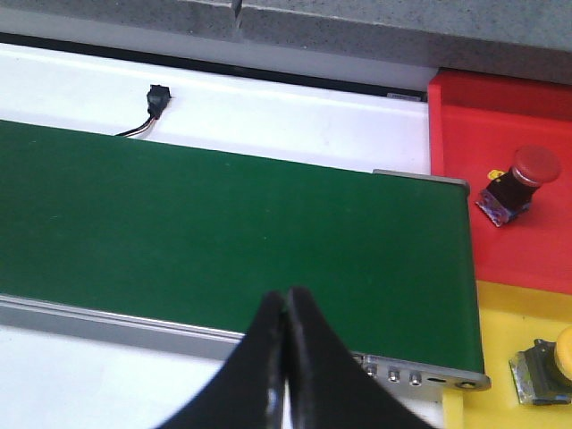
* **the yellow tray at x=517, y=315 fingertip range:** 31.9 centimeters.
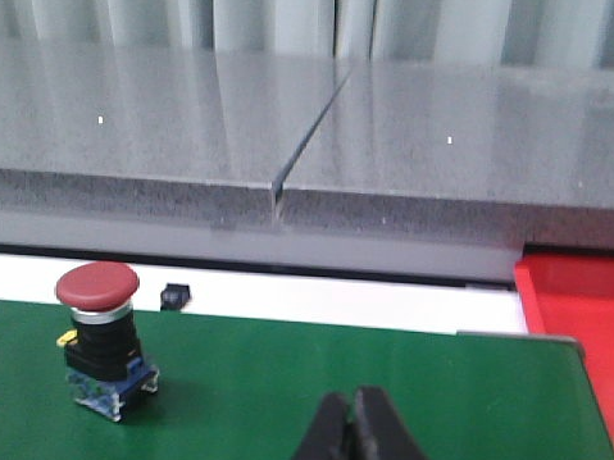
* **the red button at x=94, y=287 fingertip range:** 21.9 centimeters.
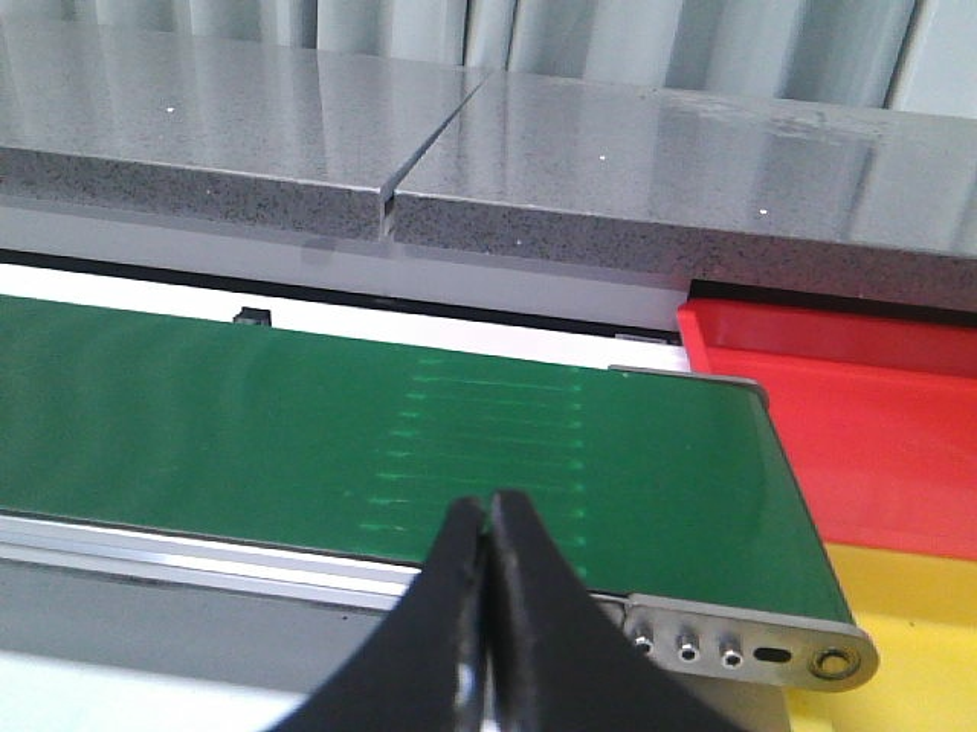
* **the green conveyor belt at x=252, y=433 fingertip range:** 21.6 centimeters.
